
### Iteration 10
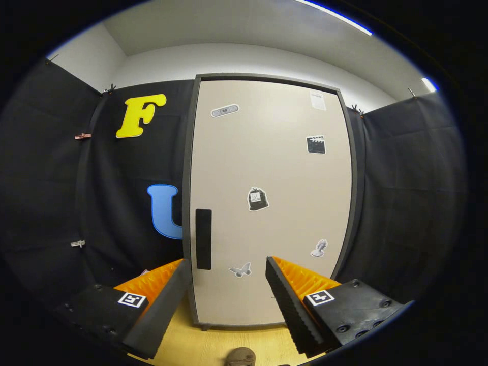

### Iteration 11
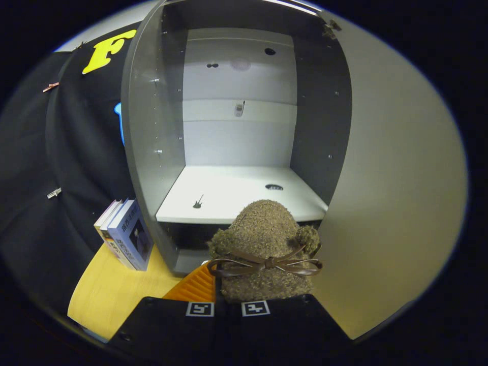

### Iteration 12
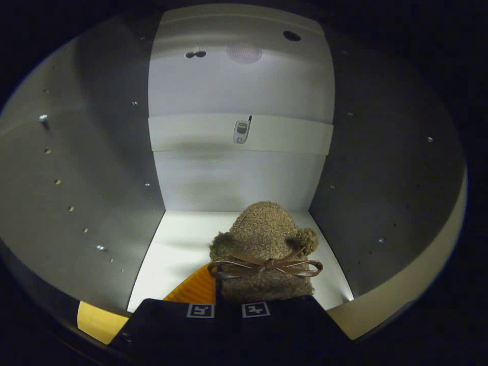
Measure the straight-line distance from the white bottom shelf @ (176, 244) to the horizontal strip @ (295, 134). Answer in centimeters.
around 31.6 cm
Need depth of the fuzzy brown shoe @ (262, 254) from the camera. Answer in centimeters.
around 10.9 cm
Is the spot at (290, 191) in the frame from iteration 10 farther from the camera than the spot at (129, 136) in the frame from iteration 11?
yes
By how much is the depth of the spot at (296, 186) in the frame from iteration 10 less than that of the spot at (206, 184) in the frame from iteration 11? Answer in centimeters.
6.3 cm
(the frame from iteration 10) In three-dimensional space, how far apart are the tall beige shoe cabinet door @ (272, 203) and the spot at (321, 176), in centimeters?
around 12.4 cm
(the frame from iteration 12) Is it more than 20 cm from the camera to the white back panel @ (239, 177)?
yes
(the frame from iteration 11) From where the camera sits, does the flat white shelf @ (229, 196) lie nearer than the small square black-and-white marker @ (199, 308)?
no
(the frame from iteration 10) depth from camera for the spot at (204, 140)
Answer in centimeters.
around 32.5 cm
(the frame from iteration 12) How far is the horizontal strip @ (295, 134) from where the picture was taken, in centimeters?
around 28.7 cm
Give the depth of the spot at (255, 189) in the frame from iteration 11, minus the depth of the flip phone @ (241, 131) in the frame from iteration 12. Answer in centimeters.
10.8 cm
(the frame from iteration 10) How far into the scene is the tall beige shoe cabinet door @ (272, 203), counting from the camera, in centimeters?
around 32.7 cm
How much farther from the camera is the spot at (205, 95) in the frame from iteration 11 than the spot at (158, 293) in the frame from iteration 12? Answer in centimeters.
25.3 cm
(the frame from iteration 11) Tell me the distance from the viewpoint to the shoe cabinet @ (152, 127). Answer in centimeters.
around 23.9 cm
